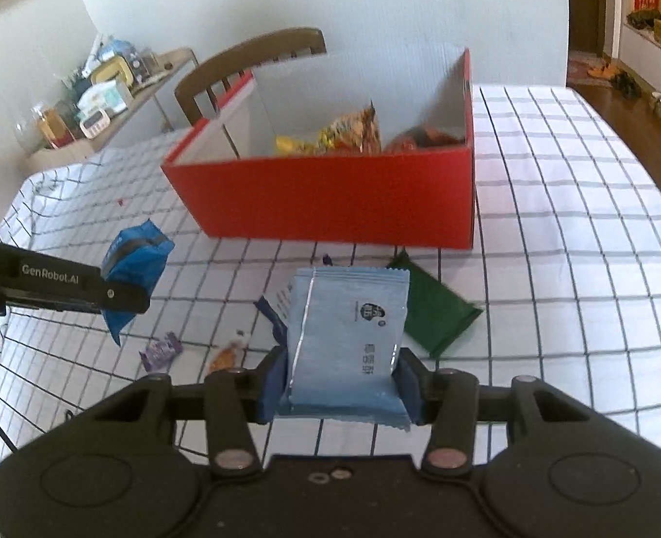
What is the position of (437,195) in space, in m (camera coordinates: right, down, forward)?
(0.078, -0.054, 0.250)

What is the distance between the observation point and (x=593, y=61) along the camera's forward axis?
1864 millimetres

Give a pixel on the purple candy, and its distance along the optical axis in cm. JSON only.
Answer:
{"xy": [161, 353], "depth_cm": 30.2}

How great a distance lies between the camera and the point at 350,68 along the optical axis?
392mm

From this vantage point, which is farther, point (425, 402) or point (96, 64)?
point (96, 64)

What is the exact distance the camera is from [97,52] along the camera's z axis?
0.895 meters

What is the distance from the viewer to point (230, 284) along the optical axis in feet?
1.130

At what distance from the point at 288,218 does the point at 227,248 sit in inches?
3.64

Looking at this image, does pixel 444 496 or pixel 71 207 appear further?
pixel 71 207

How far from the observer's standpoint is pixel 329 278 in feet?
0.532

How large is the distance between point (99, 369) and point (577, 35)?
10.710 feet

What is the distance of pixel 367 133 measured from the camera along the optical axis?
333 mm

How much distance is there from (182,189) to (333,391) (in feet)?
0.908

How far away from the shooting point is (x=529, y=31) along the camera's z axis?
0.855 metres

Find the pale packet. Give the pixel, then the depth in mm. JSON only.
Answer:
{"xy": [345, 338], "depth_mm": 141}

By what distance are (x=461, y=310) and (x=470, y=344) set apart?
1.01 inches

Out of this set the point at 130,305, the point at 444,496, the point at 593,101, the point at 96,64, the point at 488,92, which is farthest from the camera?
the point at 593,101

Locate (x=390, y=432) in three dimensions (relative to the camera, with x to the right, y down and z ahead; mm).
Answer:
(40, 110, 223)

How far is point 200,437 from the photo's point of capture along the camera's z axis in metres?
0.252
